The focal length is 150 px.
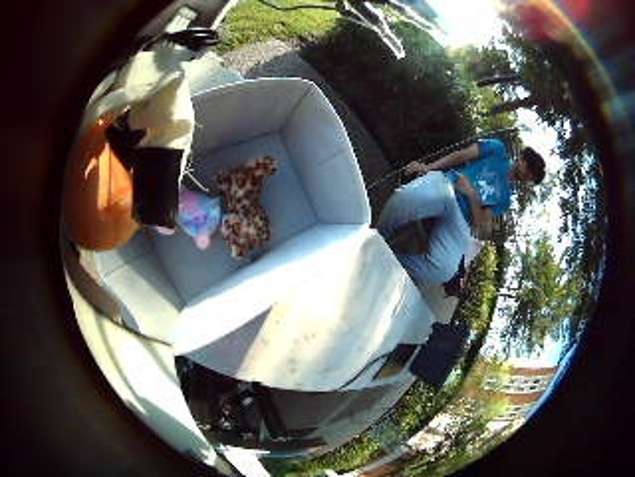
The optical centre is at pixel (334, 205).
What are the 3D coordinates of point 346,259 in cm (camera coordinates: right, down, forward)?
(4.0, 10.6, 39.5)

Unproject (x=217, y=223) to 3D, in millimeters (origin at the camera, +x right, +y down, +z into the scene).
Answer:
(-170, 5, 188)

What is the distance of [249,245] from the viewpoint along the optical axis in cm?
20.5

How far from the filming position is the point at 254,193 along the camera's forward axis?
0.694ft

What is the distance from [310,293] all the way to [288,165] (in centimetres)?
29.3

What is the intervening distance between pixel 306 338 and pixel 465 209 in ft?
3.295

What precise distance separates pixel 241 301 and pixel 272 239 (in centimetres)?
14.6

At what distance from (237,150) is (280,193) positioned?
0.405 ft

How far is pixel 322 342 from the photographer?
350 millimetres

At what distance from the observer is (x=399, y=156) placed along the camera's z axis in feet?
4.318

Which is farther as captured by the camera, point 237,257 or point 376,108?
point 376,108

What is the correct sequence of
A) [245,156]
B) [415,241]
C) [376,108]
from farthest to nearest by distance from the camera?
[415,241], [376,108], [245,156]

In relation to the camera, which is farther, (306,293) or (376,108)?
(376,108)

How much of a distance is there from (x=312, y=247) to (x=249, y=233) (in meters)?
0.096

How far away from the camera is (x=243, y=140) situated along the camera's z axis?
234mm

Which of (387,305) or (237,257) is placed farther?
(387,305)

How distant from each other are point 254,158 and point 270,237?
16.0 centimetres

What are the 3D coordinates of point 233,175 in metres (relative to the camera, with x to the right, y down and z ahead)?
(-0.139, -0.062, 0.183)

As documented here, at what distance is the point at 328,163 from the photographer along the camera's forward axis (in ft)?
0.761

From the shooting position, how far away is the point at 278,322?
290 mm

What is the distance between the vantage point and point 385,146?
1321 mm

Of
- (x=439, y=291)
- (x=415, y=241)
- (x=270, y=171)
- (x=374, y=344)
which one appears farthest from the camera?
(x=439, y=291)

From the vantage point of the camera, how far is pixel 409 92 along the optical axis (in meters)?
0.842
